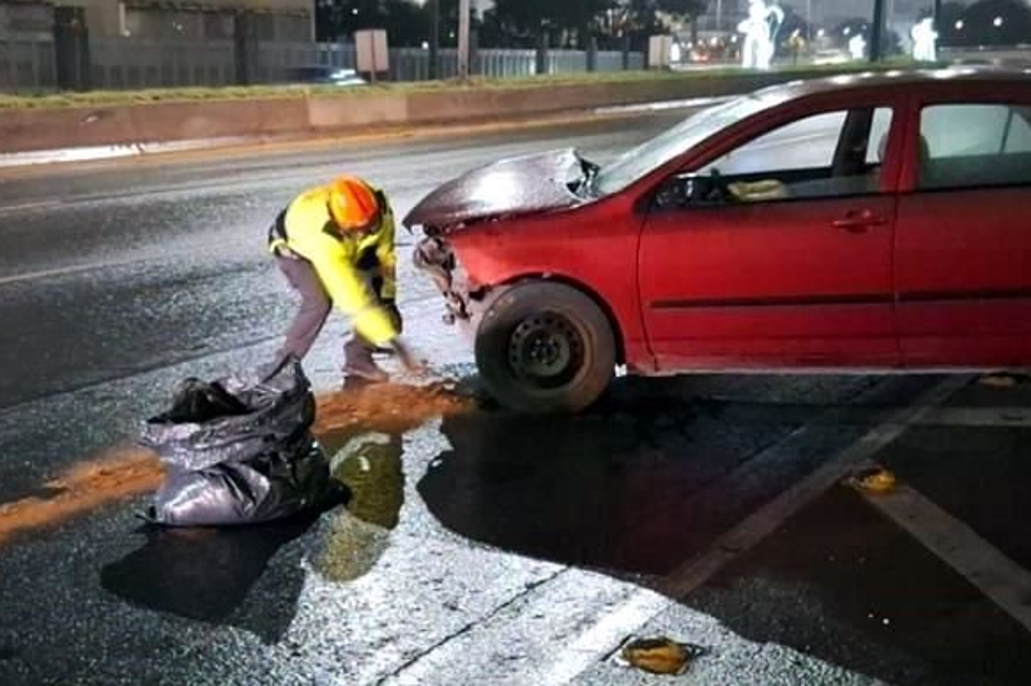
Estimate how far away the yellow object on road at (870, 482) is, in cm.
533.2
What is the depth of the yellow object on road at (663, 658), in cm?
387.9
